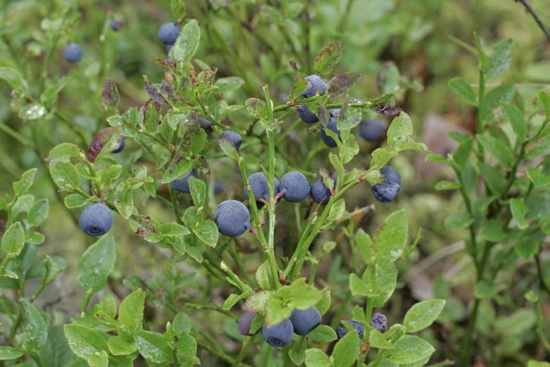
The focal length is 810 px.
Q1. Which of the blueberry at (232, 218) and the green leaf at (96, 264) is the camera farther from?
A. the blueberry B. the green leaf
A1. B. the green leaf

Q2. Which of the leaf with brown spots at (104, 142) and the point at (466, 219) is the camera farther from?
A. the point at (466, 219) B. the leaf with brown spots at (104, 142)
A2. A. the point at (466, 219)

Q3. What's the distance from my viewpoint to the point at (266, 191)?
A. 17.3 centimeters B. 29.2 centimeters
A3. A. 17.3 centimeters

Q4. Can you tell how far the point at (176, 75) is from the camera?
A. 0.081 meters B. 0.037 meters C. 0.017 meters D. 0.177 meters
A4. D. 0.177 meters

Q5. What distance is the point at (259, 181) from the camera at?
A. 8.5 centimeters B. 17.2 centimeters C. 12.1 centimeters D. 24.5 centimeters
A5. B. 17.2 centimeters

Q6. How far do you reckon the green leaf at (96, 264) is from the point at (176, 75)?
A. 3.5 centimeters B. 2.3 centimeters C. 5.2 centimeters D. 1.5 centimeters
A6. C. 5.2 centimeters

